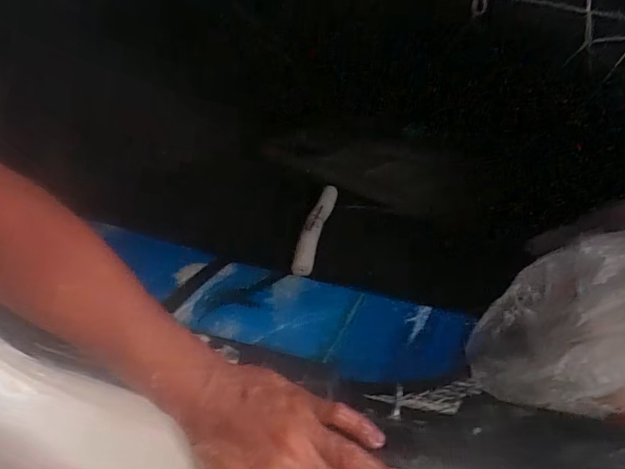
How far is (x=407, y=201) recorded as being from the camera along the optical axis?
141.8 centimetres

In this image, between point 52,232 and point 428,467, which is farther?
point 428,467

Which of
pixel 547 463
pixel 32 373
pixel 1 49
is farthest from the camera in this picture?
pixel 1 49

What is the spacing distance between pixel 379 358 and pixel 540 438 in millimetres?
189

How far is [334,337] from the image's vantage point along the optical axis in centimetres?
52.6

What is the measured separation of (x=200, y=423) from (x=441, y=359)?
273 mm

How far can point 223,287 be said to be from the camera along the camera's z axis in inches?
23.57

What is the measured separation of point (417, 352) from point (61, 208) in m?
0.378

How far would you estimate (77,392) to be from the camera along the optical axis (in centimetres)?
41.1

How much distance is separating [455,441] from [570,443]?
0.086 meters

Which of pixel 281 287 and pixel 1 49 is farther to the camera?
pixel 1 49

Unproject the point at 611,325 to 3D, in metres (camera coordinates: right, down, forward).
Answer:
(0.292, 0.088, 0.443)

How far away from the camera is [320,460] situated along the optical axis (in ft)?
1.047

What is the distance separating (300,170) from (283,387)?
2.705 ft

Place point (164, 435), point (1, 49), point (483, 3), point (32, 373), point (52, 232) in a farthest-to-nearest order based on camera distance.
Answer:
point (483, 3), point (1, 49), point (32, 373), point (164, 435), point (52, 232)

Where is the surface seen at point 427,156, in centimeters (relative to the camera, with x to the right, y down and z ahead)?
(35.1, -23.9, 138.7)

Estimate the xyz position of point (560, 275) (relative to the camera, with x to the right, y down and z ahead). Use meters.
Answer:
(0.268, 0.044, 0.491)

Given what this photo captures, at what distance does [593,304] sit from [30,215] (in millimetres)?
500

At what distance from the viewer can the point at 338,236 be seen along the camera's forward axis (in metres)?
1.541

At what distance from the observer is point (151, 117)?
3.273ft

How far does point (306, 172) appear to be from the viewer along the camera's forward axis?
3.736ft

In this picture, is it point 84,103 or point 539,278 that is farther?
point 84,103

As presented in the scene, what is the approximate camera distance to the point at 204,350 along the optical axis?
0.362 m
